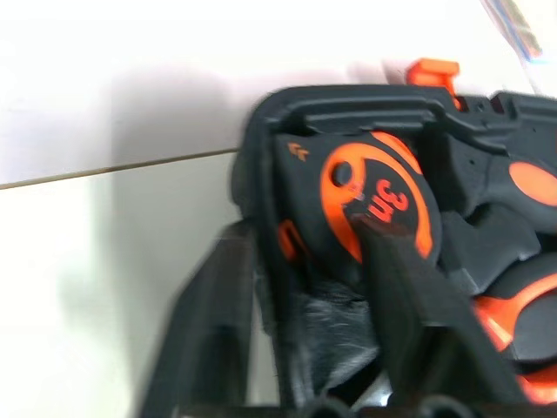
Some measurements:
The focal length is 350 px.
Q1. which is nearer, the tape measure at (x=379, y=205) or point (x=454, y=132)
Answer in a sentence.
A1. Looking at the tape measure at (x=379, y=205) and point (x=454, y=132), what sits nearer the lens is the tape measure at (x=379, y=205).

Q2. Depth check: which is nearer the camera, point (x=288, y=340) or point (x=76, y=138)? Answer in a sentence.
A2. Between point (x=288, y=340) and point (x=76, y=138), the one that comes first in depth is point (x=288, y=340).

Q3. How far does the camera sit from point (x=313, y=261) (centimetres)? A rough figure will do. Answer in a sentence.
A3. In this image, the depth of point (x=313, y=261) is roughly 10 centimeters.

Q4. Distance between point (x=425, y=307) and point (x=454, y=132) please
Answer in centimetres. A rough figure will do. Answer in a sentence.
A4. A straight line from point (x=425, y=307) to point (x=454, y=132) would be 10 centimeters long.

Q5. What is the distance between the camera and point (x=76, y=202) (centimetres)? A rough figure will do. Tell me briefly.
A5. Point (x=76, y=202) appears at a camera distance of 12 centimeters.

Q6. what depth is point (x=425, y=307) at
Answer in centimetres. A rough figure will do. Tell me briefly.
A6. The camera depth at point (x=425, y=307) is 6 centimeters.

Q7. Give me the depth of point (x=77, y=57). Answer in centimetres. A rough figure will do. Answer in a sentence.
A7. Seen from the camera, point (x=77, y=57) lies at a depth of 13 centimeters.

